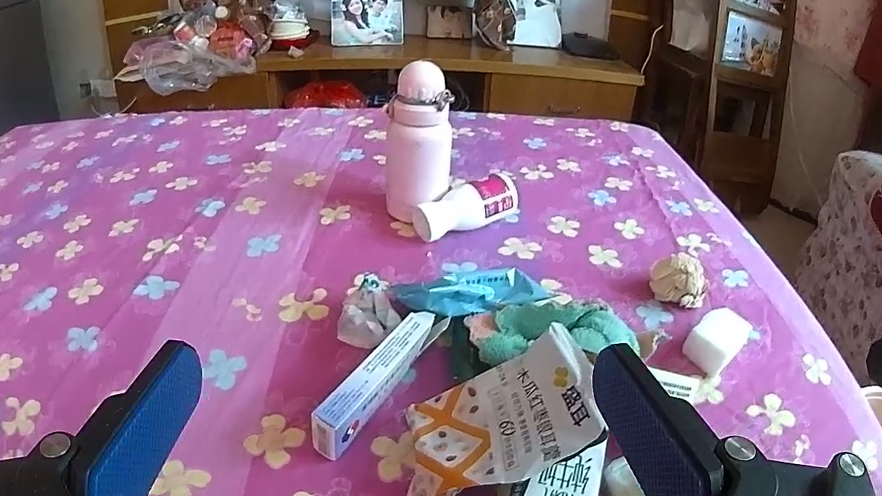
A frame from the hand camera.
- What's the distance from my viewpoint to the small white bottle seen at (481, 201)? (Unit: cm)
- It's 47.0 centimetres away.
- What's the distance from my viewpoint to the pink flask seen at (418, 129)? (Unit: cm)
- It's 45.3 centimetres away.
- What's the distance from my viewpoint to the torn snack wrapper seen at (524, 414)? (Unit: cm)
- It's 23.7 centimetres away.
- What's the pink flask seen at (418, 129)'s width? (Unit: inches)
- Something like 2.6 inches.
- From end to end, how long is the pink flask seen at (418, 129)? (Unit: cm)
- I'd put the pink flask seen at (418, 129) at 14.7 centimetres.
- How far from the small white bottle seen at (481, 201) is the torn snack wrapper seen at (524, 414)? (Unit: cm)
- That's roughly 26.6 centimetres.
